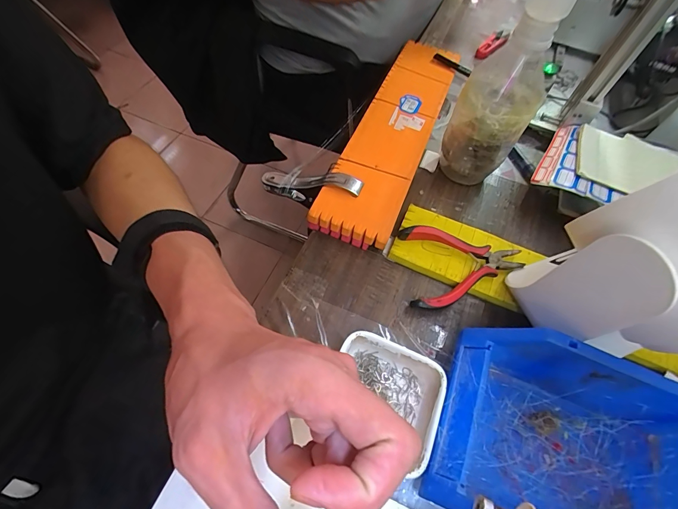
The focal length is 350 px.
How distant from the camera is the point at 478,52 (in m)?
0.57

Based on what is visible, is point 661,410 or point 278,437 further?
point 661,410

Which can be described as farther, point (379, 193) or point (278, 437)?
point (379, 193)

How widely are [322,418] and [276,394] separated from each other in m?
0.02

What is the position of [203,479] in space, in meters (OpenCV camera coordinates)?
(-0.048, 0.080, 0.125)

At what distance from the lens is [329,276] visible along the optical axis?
0.33m

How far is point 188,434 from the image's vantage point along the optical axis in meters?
0.13

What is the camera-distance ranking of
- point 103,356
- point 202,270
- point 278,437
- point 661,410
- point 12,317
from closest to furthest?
point 278,437 → point 202,270 → point 661,410 → point 12,317 → point 103,356

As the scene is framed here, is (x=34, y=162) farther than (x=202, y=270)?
Yes

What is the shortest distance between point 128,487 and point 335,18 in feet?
2.52

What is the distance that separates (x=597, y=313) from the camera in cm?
22.0

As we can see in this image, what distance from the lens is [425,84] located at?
0.49 metres

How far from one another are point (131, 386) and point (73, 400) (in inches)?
1.89

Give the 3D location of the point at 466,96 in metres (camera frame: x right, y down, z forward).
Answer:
(0.131, -0.162, 0.359)

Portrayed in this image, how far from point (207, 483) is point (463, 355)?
201 millimetres

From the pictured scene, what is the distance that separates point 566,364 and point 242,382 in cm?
22.1

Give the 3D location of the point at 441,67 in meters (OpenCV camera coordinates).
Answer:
(0.148, -0.272, 0.508)

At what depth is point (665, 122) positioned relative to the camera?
40.6cm

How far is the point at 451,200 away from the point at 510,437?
24.2cm

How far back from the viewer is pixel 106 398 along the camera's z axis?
0.34 metres

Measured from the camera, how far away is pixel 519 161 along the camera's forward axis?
0.45 m

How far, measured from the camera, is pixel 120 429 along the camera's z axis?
13.21 inches

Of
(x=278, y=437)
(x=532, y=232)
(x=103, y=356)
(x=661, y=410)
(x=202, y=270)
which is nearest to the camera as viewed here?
(x=278, y=437)
